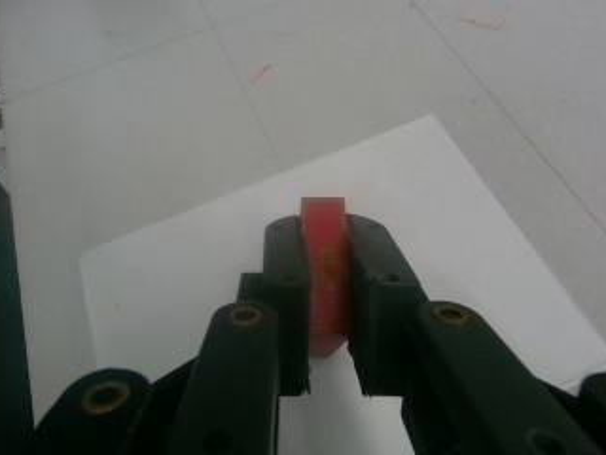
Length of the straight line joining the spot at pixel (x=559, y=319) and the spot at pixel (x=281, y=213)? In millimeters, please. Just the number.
98
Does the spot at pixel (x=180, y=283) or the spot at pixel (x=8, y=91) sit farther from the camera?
spot at pixel (x=8, y=91)
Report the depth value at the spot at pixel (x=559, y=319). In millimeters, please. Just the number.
133
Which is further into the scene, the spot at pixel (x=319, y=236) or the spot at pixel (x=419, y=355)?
spot at pixel (x=319, y=236)
